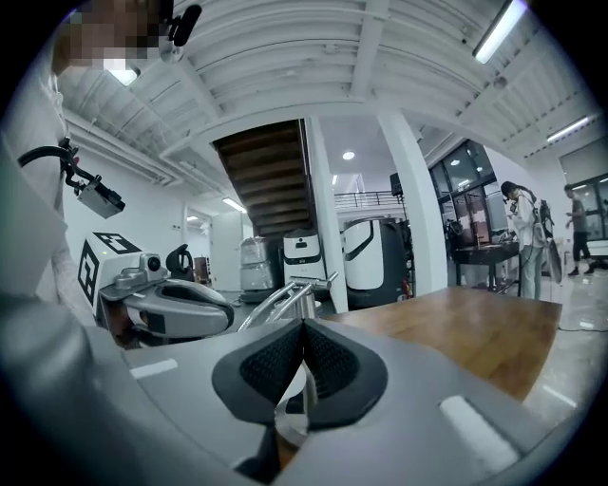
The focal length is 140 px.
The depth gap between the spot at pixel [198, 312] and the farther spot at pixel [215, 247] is 10 feet.
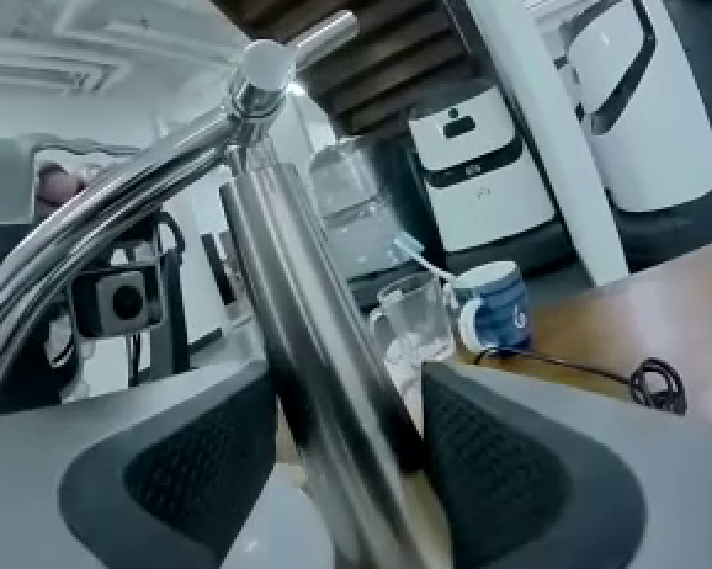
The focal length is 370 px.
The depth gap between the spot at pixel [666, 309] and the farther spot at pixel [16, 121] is 5 feet.
